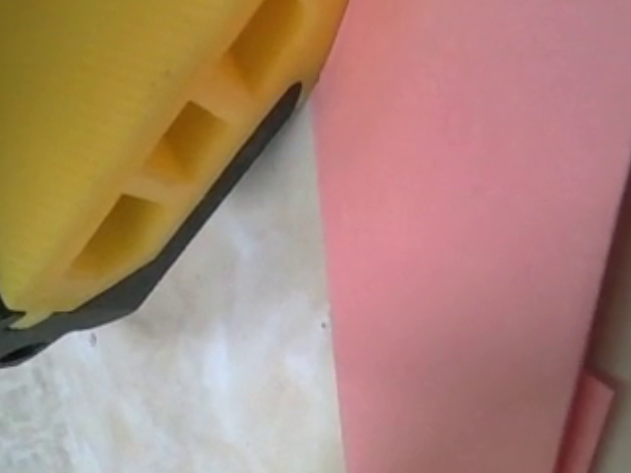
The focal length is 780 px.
If I'm looking through this camera, how far away is the spot at pixel (606, 432) (cm)? Roughly is fine.
=> 6
Depth of the spot at pixel (586, 318) from the viewer (cm)? Roughly is fine.
=> 6
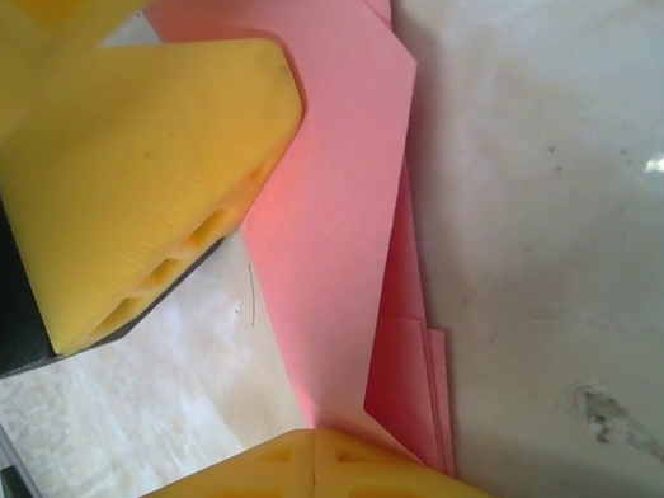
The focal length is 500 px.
If I'm looking through this camera, how far away is the spot at pixel (50, 449) (cm)? Roughly is fine.
=> 28
Depth of the spot at pixel (494, 257) from the viewer (cm)? Roughly is fine.
=> 7
